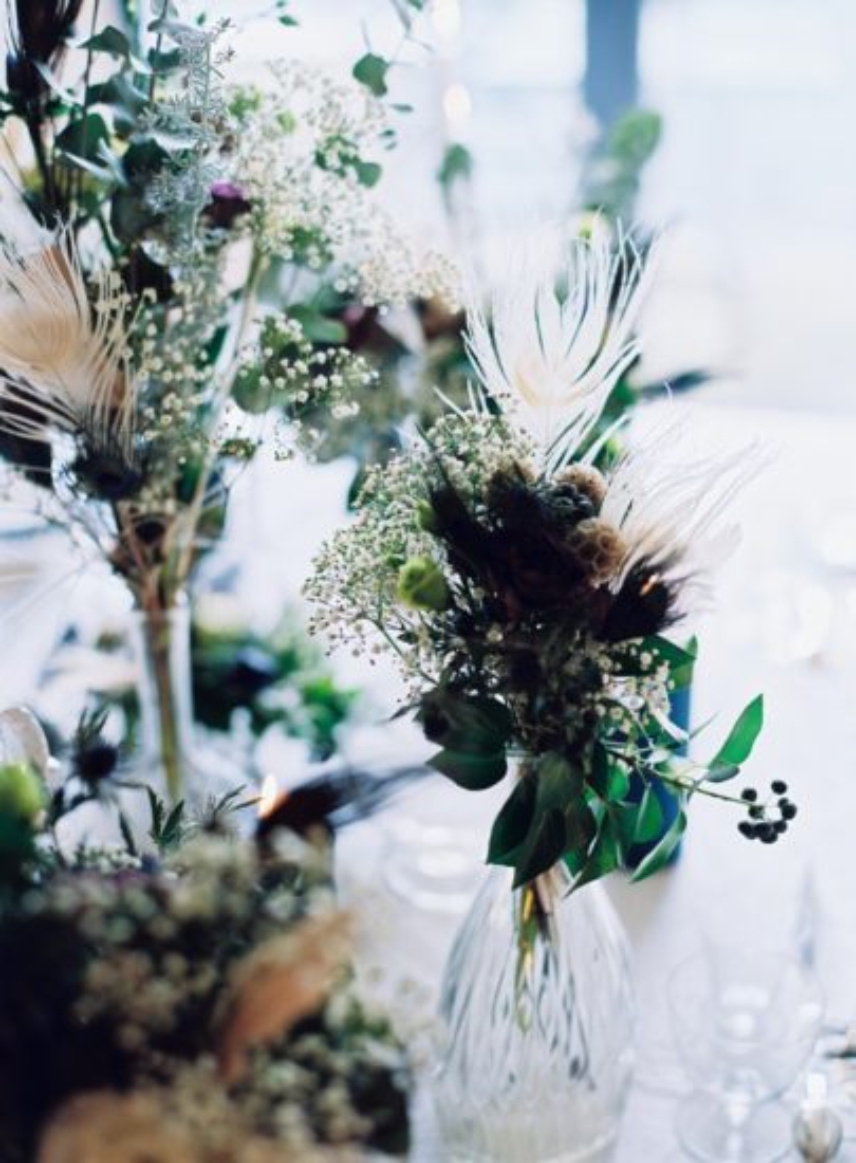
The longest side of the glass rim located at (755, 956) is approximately 3.1 in.
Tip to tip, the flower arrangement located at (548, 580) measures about 10.3 in.
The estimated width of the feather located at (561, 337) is 2.9 in.
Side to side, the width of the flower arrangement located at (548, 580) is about 7.0 in.
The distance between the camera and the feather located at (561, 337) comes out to 40.2 in.
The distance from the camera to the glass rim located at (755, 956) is 47.0 in.
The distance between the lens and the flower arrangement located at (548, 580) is 38.6 in.
